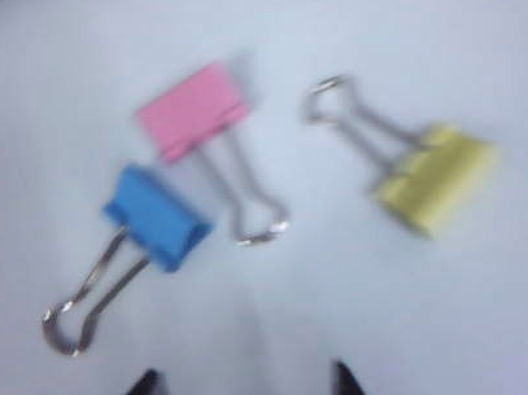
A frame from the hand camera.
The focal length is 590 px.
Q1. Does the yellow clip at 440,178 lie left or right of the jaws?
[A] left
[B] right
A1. B

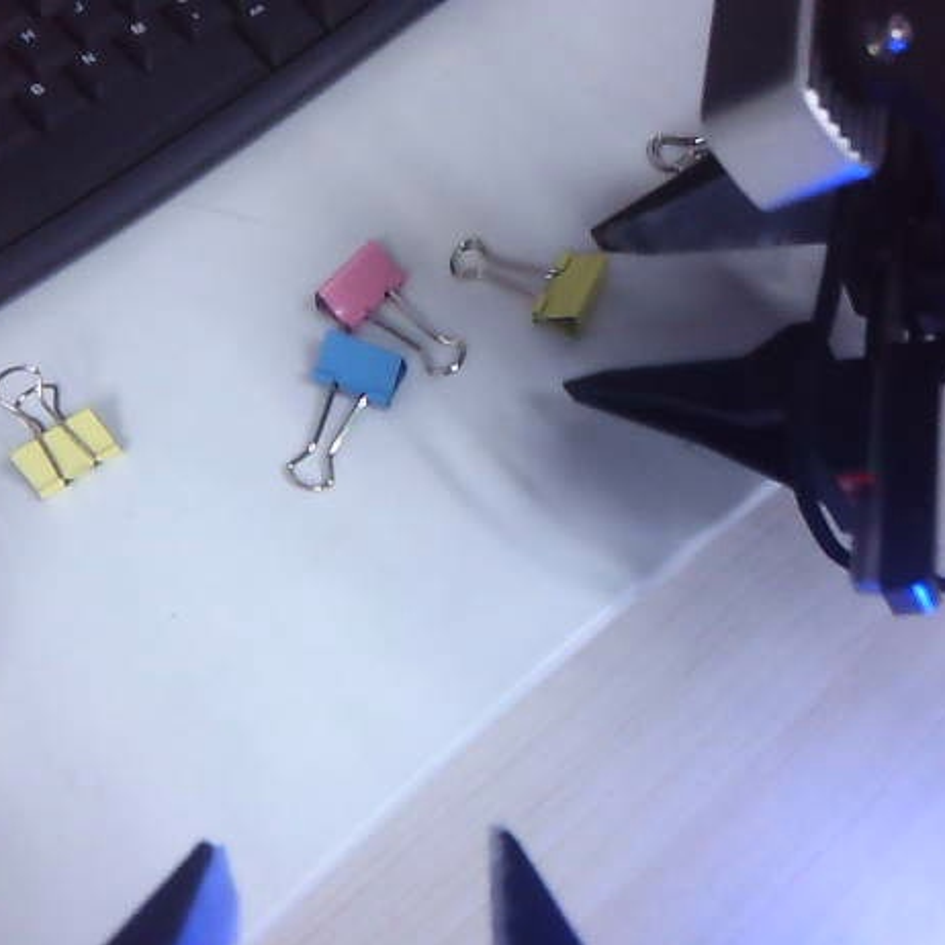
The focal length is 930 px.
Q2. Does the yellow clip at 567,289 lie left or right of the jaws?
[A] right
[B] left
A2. A

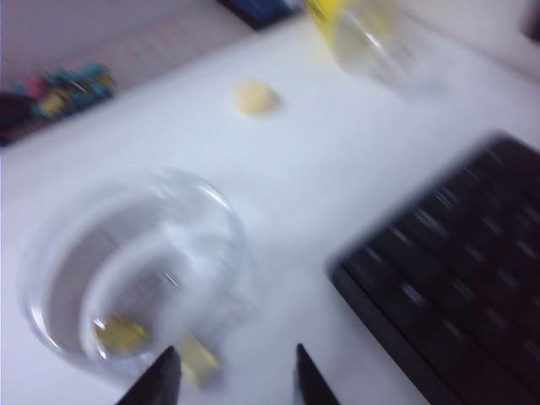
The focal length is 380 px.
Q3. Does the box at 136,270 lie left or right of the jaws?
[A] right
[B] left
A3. B

